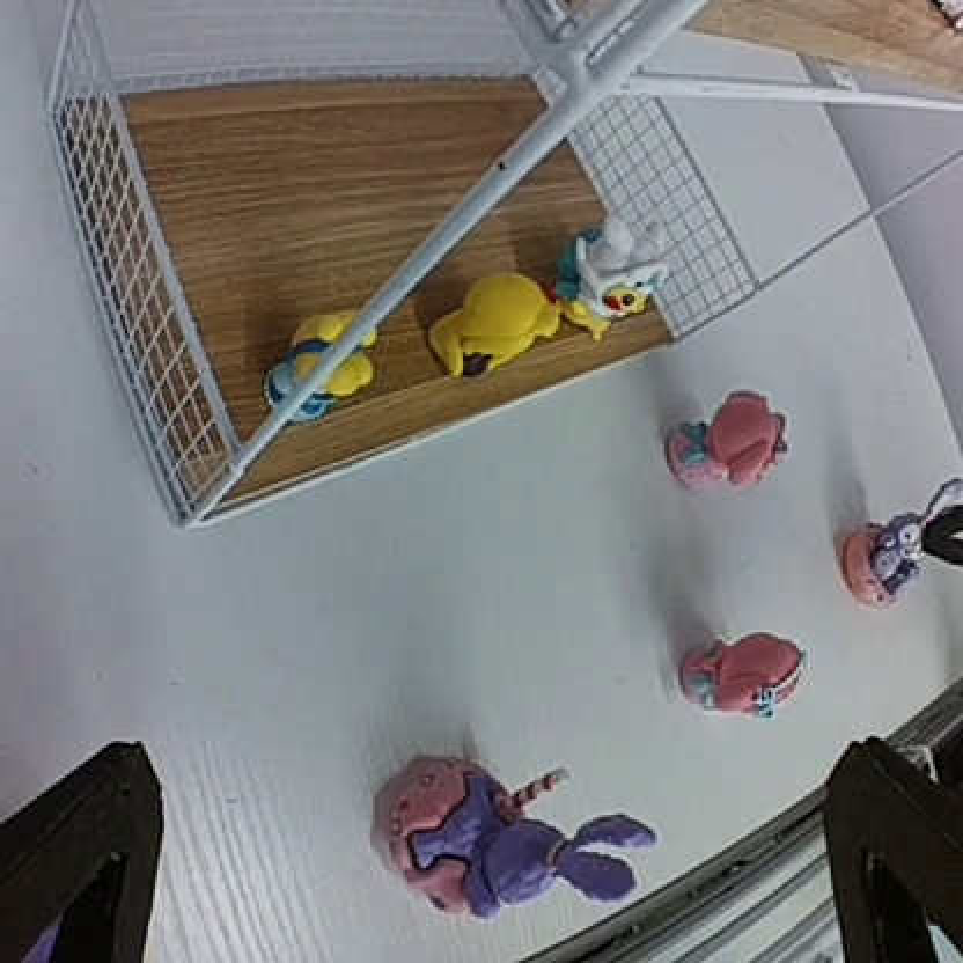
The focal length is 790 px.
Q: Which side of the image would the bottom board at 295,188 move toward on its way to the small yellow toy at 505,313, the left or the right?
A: right
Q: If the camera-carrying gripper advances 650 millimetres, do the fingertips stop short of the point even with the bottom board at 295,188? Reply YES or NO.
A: NO
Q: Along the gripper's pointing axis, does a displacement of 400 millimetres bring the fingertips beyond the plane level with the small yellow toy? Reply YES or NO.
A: YES
